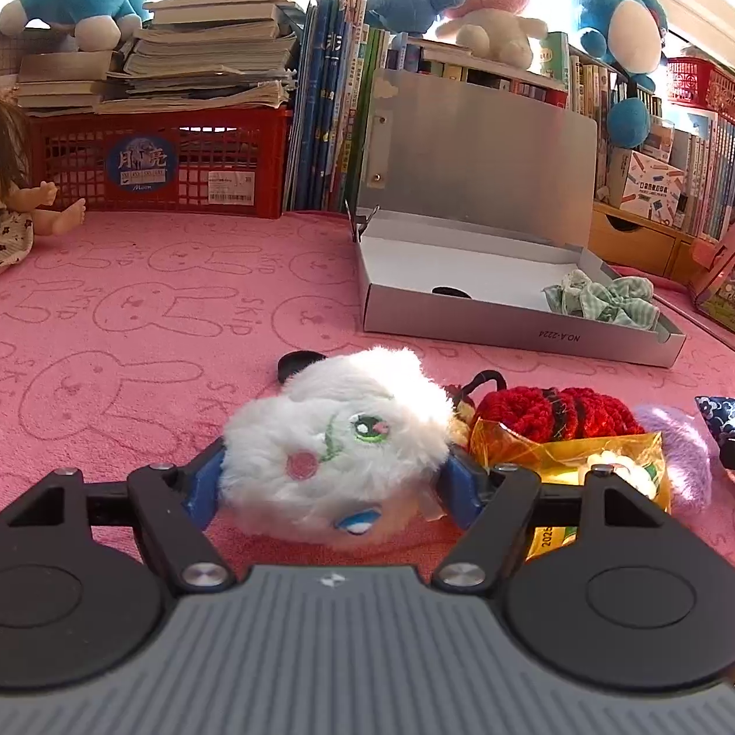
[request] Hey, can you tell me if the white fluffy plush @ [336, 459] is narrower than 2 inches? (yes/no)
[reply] No
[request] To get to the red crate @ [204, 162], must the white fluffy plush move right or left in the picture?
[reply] Left
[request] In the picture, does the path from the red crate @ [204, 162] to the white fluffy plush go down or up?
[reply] Down
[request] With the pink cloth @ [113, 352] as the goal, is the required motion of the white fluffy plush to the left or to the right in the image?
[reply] Left
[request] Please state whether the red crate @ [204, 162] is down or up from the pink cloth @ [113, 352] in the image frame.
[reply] Up
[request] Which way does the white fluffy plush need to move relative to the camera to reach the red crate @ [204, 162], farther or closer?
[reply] Farther
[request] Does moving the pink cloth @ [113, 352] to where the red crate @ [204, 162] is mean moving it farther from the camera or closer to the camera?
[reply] Farther
